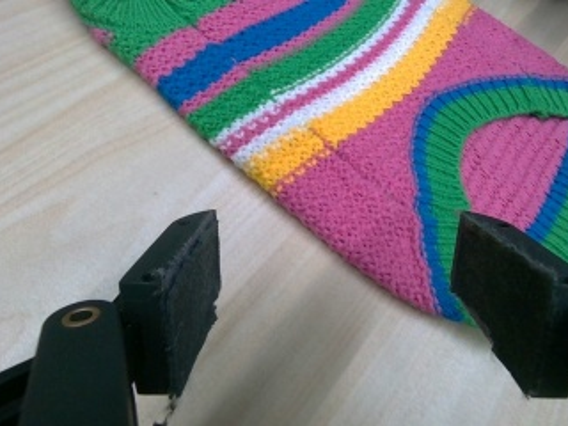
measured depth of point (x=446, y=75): 17.8 cm
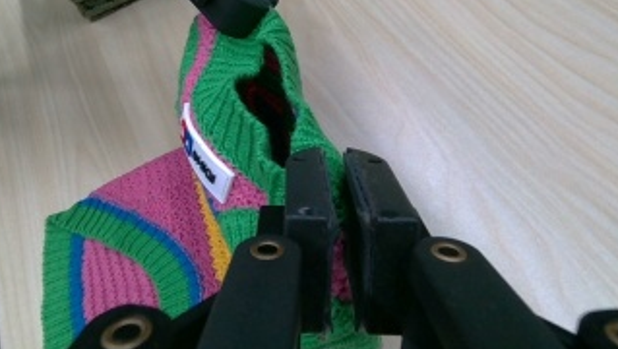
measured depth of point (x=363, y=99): 25.9 cm
